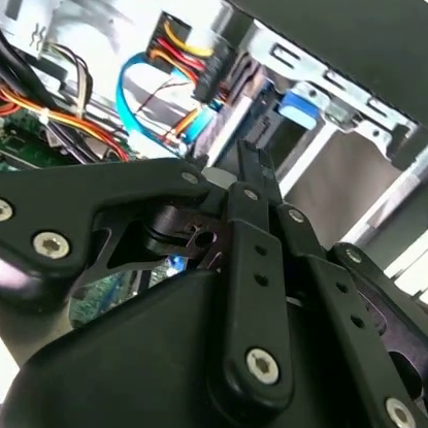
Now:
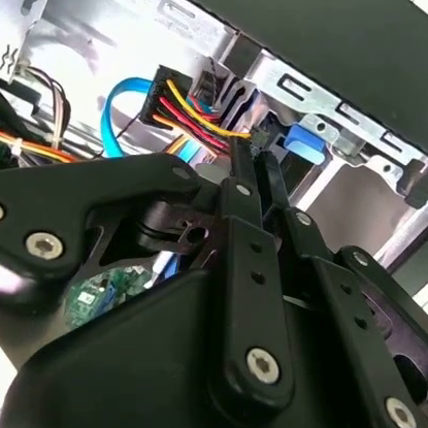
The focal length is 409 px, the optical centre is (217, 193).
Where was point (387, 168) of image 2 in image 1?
[376, 133]
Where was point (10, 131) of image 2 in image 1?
[39, 102]
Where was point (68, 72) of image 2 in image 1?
[92, 50]
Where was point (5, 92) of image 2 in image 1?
[35, 68]
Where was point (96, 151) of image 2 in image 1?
[117, 124]
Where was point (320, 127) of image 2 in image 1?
[312, 94]
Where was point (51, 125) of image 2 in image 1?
[75, 98]
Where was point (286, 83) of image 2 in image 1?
[277, 51]
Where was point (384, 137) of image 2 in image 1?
[369, 103]
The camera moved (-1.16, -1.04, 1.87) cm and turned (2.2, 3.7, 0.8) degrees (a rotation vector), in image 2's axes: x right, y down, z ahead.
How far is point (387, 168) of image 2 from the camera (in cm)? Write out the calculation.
Same point in image 1: (376, 133)
Lens distortion: small
Corrected for the turn = (376, 133) rotated by (-2.2, -3.7, -0.8) degrees = (345, 148)
Parallax in x = 345 - 387 = -42 px
Pixels from centre = 345 - 217 = 128 px
Depth = (focal length * move right - pixels from centre * move ahead) / parallax = (409 * (-1.16) - 128 * 1.87) / (-42) = (-474.44 - 239.36) / (-42) = -713.8 / (-42) = 17.0 cm
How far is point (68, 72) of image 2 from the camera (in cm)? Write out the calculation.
Same point in image 1: (92, 50)
Lens distortion: small
Corrected for the turn = (92, 50) rotated by (-2.2, -3.7, -0.8) degrees = (62, 66)
Parallax in x = 62 - 68 = -6 px, too small to triangulate
Estimated depth: about 29.9 cm
